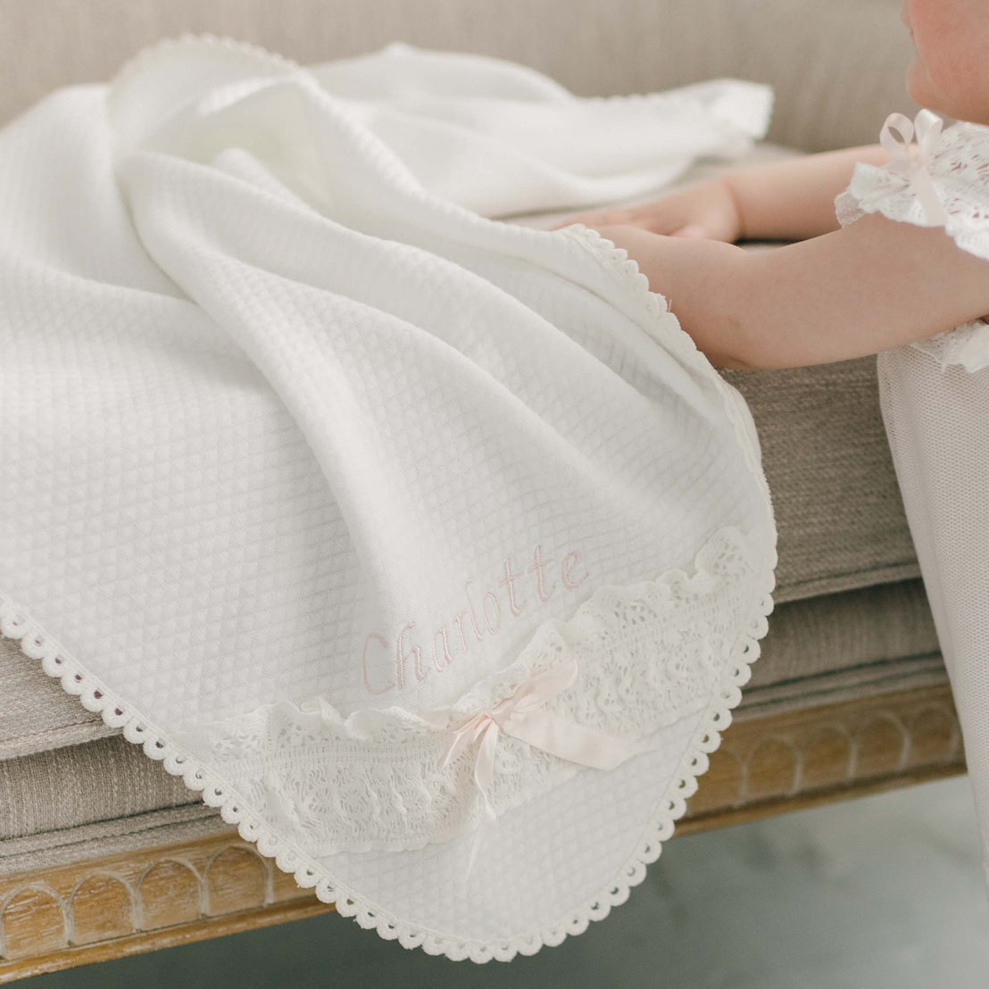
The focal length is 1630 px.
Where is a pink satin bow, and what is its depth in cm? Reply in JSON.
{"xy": [535, 733], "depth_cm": 74.9}
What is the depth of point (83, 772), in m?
0.753
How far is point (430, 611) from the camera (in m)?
0.725
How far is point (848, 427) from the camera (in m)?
0.860
